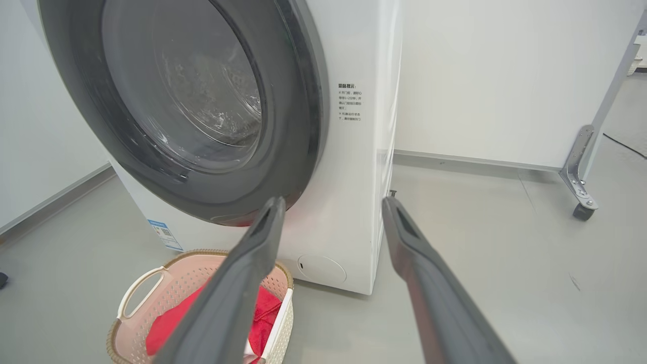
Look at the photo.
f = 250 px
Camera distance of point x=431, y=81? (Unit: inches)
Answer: 30 inches.
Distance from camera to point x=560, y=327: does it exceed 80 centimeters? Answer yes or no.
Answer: No.
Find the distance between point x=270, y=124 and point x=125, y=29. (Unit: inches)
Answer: 11 inches.
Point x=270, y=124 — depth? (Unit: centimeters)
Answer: 32 centimeters.
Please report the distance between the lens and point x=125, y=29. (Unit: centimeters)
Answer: 35 centimeters.
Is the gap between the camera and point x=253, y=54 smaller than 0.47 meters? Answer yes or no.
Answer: Yes.
